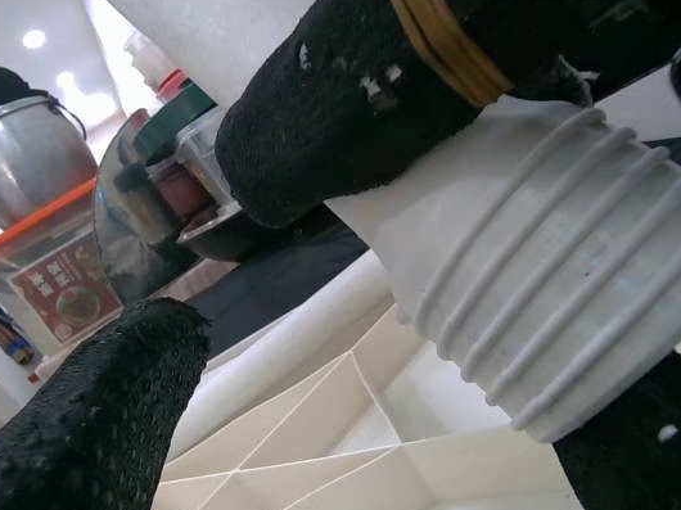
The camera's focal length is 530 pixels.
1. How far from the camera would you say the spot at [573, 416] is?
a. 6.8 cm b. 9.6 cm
a
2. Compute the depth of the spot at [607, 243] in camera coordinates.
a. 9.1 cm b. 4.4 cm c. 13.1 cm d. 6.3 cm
d
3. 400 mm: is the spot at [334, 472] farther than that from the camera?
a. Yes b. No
b
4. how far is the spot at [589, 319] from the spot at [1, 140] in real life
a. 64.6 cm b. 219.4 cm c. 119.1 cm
c
